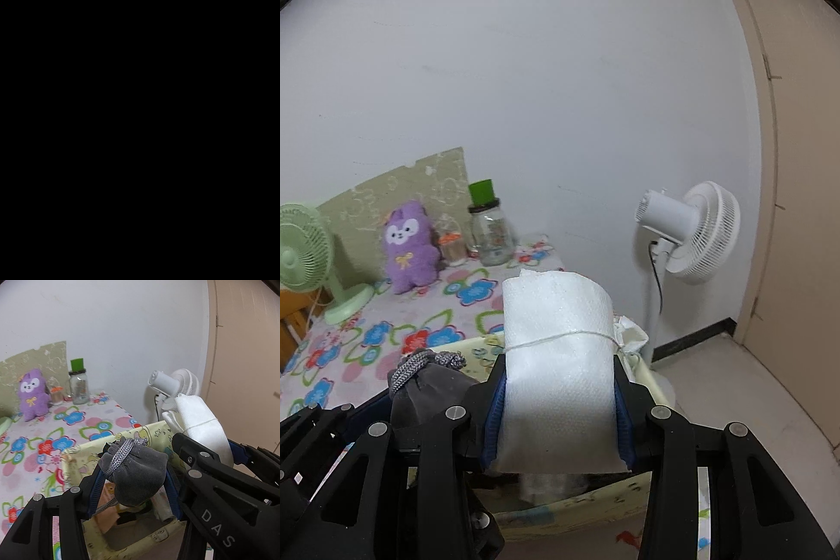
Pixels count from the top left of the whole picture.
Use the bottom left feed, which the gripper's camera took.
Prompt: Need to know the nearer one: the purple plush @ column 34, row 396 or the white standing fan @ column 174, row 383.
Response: the purple plush

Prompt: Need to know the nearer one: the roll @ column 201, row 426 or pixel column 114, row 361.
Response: the roll @ column 201, row 426

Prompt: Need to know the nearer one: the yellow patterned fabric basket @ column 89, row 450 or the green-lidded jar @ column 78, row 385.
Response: the yellow patterned fabric basket

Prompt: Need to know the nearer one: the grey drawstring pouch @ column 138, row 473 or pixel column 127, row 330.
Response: the grey drawstring pouch @ column 138, row 473

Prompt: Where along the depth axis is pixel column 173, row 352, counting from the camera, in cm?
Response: 81.9 centimeters

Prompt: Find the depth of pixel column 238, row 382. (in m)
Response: 0.767 meters

